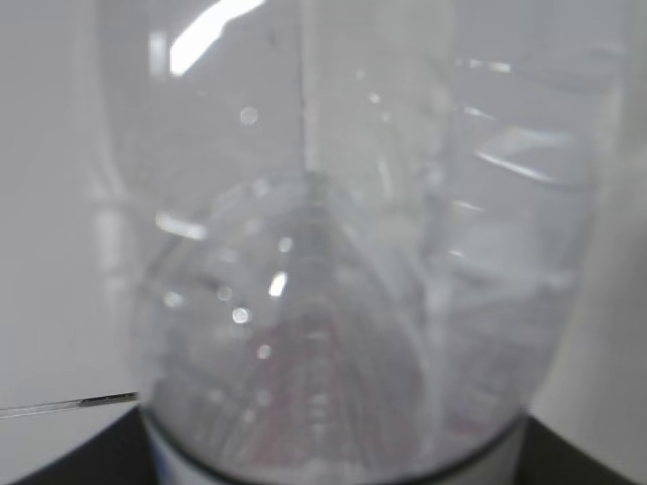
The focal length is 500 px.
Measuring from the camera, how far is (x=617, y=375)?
0.191m

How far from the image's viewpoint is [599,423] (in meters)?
0.203

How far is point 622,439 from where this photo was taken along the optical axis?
0.190 meters

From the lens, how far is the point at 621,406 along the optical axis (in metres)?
0.190

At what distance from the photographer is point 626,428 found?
0.188m

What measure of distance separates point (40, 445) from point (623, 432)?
369 mm

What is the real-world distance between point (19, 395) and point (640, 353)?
1.226 feet

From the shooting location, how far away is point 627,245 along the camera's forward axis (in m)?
0.184

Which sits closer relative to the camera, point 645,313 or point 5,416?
point 645,313

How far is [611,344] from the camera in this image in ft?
0.636

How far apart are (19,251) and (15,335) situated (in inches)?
2.36

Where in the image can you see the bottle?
(334, 254)

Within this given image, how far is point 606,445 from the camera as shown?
0.199 m

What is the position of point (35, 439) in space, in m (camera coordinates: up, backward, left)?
(-0.154, -0.362, 0.208)

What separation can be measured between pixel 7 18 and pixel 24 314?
0.205 meters

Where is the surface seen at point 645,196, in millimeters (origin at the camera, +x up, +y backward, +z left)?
(10, -178, -114)
